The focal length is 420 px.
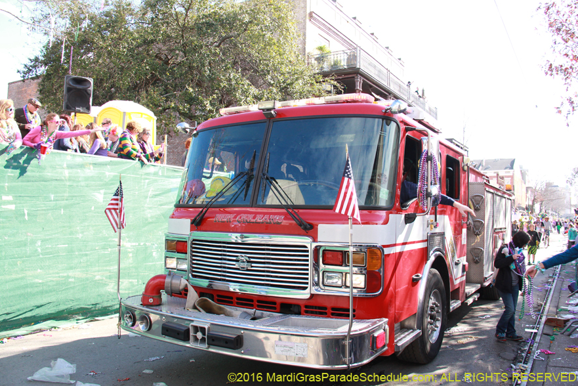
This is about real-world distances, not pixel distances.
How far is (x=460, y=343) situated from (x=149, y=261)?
4.96 metres

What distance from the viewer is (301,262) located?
364cm

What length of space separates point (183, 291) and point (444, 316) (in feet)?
9.87

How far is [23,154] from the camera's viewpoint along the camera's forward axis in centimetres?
556

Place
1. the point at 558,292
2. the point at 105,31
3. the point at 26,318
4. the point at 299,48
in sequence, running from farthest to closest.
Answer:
the point at 299,48 > the point at 105,31 > the point at 558,292 > the point at 26,318

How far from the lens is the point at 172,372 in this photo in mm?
4471

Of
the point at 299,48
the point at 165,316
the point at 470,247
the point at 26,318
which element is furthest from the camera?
the point at 299,48

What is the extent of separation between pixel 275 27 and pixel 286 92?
3.06m

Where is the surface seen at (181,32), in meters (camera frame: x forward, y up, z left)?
(18.77, 7.12, 4.77)

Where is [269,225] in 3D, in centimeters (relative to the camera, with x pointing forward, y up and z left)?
(380, -29, 18)

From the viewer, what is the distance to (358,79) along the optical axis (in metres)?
25.2

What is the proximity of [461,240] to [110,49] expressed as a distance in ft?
56.8

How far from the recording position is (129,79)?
1831 cm

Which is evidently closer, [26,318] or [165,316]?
[165,316]

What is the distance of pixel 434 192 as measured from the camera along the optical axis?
4170 mm

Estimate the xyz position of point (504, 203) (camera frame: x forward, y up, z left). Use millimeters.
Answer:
(9284, -223, -4708)

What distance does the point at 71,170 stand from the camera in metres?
6.10

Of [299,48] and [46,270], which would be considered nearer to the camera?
[46,270]

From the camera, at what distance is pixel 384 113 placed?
3918 millimetres

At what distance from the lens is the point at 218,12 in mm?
18555

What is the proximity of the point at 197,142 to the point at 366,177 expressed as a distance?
2.11 meters

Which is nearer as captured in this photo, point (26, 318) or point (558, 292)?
point (26, 318)

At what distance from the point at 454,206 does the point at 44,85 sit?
72.5 ft
